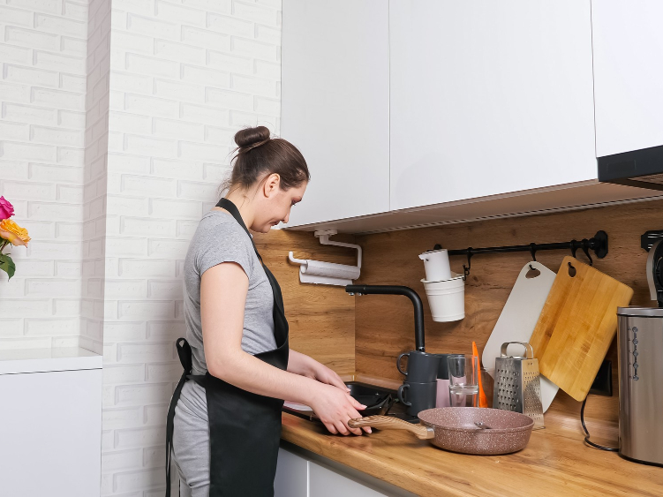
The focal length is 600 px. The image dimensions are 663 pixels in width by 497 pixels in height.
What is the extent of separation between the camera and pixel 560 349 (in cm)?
160

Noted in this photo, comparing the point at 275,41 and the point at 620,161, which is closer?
the point at 620,161

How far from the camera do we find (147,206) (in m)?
1.92

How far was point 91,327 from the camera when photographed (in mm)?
1950

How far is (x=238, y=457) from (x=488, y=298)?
89 cm

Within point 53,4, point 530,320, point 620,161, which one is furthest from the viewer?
point 53,4

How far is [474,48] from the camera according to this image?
1.44 m

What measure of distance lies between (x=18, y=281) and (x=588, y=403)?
180 centimetres

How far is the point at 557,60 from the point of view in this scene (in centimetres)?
126

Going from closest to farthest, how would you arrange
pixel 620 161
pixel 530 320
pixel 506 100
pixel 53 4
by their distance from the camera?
pixel 620 161 → pixel 506 100 → pixel 530 320 → pixel 53 4

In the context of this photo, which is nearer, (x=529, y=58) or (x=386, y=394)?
(x=529, y=58)

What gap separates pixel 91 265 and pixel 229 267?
90cm

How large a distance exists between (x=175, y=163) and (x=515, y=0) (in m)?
1.15

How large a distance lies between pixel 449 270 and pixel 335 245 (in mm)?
573

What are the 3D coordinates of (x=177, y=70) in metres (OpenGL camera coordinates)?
(-0.52, 0.60, -1.99)

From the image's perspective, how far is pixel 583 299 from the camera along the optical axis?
1.57m

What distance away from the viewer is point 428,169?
5.06ft

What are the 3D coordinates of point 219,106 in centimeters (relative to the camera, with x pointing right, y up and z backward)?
(-40, 50, -209)

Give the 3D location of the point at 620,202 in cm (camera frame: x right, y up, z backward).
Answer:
(71, 11, -153)

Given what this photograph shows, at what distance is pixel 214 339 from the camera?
1281 mm

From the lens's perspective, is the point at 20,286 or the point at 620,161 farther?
the point at 20,286

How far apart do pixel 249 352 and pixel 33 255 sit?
1047 millimetres

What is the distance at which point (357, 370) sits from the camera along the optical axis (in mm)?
2322
